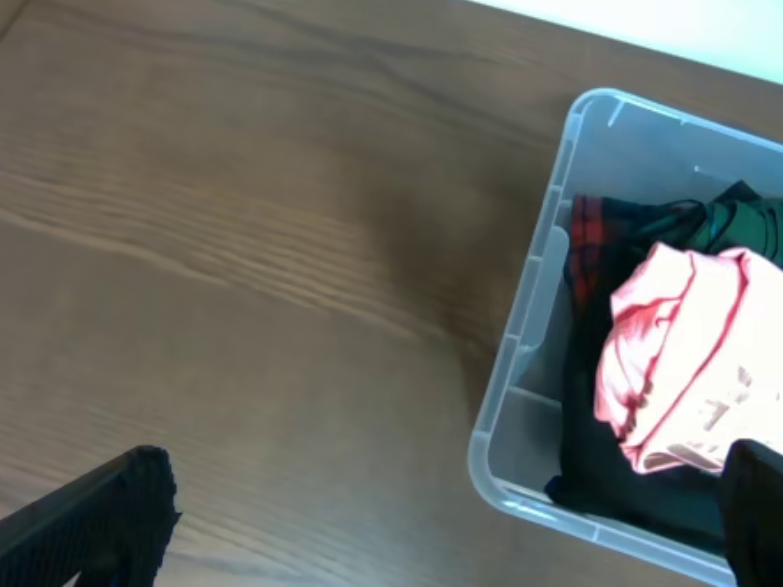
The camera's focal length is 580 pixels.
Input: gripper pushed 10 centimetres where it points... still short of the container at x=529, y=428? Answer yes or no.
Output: Yes.
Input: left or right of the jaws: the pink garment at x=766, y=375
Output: right
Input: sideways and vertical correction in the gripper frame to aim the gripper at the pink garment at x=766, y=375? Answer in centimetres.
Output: right 17; down 11
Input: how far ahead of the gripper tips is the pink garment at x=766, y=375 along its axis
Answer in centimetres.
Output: 17
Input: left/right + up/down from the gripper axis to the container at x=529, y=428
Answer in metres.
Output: right 0.07; down 0.23
